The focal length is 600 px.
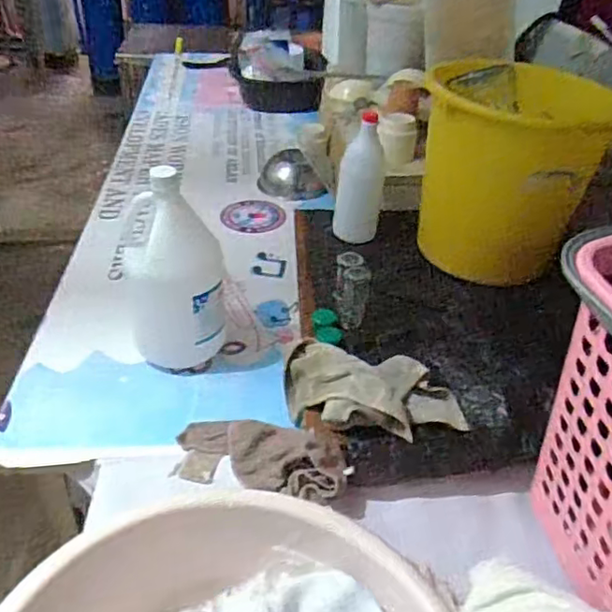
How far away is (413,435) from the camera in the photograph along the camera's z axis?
0.820 meters

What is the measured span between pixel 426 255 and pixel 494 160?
0.238m

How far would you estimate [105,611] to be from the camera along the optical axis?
1.967ft

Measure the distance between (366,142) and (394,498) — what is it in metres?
0.652

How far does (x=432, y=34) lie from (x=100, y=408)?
1.251m

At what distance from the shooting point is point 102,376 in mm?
988

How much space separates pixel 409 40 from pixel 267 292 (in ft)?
2.778

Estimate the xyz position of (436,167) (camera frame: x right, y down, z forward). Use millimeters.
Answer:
(234, -247, 1084)

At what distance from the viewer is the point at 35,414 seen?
91.2cm

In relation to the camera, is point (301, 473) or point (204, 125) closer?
point (301, 473)

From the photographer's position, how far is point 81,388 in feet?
3.163

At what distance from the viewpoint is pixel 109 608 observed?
602mm

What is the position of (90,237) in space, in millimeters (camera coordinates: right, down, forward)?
(-471, -150, 1320)

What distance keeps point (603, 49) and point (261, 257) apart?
3.250 feet

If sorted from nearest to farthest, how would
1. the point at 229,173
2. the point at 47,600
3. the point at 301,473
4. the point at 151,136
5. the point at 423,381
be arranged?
the point at 47,600
the point at 301,473
the point at 423,381
the point at 229,173
the point at 151,136

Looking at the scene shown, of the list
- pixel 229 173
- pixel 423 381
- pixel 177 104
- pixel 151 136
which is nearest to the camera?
pixel 423 381

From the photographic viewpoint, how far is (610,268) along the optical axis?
2.182ft

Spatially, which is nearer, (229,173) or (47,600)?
(47,600)

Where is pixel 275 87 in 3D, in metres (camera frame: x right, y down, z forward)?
(-0.097, -0.694, 1.920)

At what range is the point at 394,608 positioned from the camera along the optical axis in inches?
22.84

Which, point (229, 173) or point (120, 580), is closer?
point (120, 580)

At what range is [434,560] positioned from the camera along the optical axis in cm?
78.8

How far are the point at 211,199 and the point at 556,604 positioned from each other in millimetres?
1185
